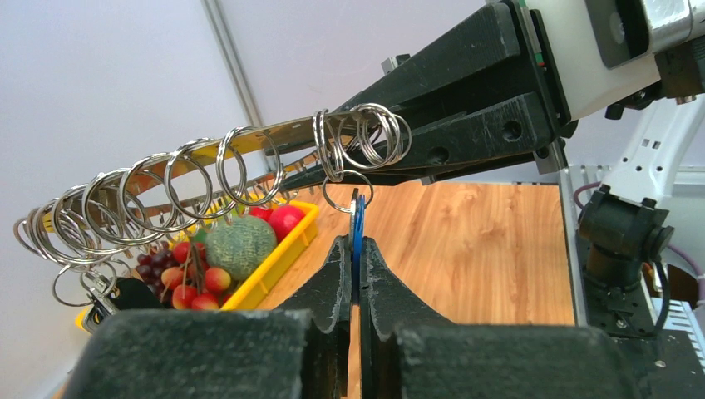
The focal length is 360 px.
<question>How much distance separates the camera from the point at 349,269? Give it in cm.</question>
<answer>10.8 centimeters</answer>
<question>The blue key at 357,224 is less than 30 centimeters from camera, true? Return a boolean.</question>
<answer>true</answer>
<question>How much distance separates the camera from the point at 234,263? Give it in cm.</question>
<answer>57.5 centimeters</answer>
